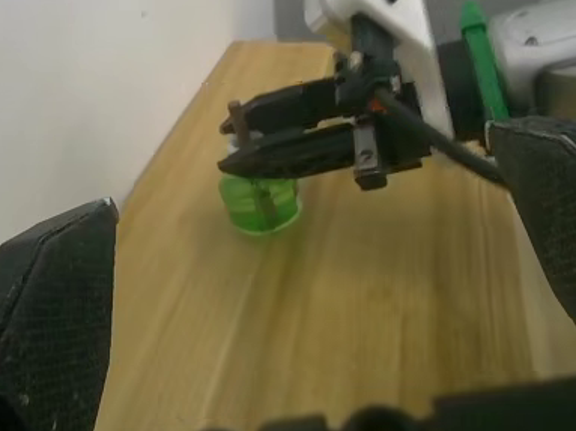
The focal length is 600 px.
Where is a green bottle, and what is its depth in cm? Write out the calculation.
Location: (260, 203)
Endpoints: (226, 205), (300, 205)
Apparent span = 300 - 226 = 74 px
Actual span ≈ 4.3 cm
Depth = focal length × actual span / apparent span = 600 × 4.3 / 74 = 34.9 cm
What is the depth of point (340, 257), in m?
0.325
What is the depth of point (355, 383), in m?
0.261
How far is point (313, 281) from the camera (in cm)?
31.0
